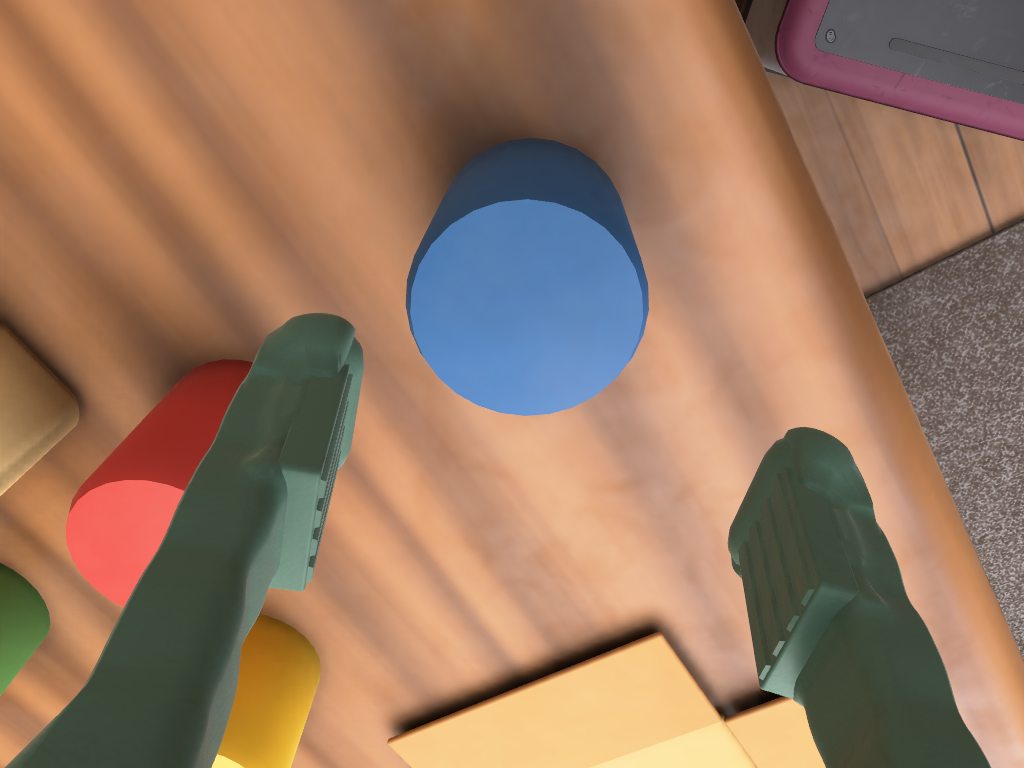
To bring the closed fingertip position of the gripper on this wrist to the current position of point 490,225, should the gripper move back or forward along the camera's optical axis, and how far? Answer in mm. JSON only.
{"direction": "forward", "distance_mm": 35}

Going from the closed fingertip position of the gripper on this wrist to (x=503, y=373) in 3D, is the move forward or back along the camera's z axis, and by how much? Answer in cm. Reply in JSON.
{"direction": "forward", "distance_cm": 5.2}

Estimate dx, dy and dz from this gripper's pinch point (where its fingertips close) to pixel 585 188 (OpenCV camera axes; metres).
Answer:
(0.010, -0.059, 0.047)

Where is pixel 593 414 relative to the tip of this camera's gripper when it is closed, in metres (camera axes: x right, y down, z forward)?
(0.021, 0.000, 0.132)

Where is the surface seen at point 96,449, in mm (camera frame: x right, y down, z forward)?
(-157, 25, 284)

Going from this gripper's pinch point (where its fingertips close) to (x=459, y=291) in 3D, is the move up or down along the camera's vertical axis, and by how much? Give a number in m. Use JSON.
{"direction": "up", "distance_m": 0.033}

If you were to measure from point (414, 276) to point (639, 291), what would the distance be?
0.175ft

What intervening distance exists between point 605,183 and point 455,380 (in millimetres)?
71

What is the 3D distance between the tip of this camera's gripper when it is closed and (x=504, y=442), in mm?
140

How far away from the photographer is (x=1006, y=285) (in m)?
1.008

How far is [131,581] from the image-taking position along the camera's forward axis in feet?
0.714

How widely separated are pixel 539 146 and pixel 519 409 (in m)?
0.077

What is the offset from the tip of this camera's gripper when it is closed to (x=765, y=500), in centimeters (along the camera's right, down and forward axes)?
(3.6, 0.9, -0.6)

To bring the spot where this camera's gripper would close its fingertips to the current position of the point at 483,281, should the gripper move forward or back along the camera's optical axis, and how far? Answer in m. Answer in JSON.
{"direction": "forward", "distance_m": 0.040}

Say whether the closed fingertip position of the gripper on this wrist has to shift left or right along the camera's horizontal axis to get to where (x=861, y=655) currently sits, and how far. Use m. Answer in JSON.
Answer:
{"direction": "right", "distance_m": 0.036}

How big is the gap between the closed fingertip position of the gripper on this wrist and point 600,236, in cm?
5.8

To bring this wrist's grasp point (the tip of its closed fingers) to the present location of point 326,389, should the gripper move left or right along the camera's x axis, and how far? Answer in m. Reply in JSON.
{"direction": "left", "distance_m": 0.036}

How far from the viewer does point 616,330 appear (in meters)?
0.181

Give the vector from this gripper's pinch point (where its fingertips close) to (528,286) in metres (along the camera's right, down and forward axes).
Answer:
(-0.004, -0.034, 0.040)

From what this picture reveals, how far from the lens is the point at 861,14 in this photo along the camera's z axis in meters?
0.662
